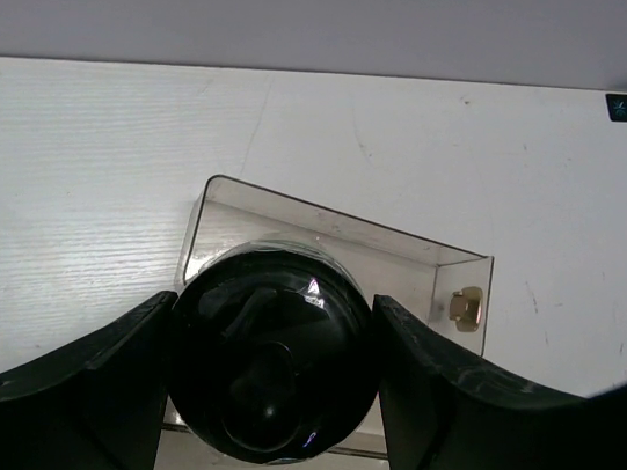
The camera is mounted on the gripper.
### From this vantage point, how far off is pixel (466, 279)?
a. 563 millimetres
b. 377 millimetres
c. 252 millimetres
b

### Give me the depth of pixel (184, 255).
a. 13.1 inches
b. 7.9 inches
a

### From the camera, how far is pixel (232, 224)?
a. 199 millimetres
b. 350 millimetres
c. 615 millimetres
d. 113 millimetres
b

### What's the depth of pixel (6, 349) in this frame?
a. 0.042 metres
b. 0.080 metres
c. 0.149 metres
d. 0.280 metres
d

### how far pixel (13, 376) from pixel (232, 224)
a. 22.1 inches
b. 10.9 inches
b

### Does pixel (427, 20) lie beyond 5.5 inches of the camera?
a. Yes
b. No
a

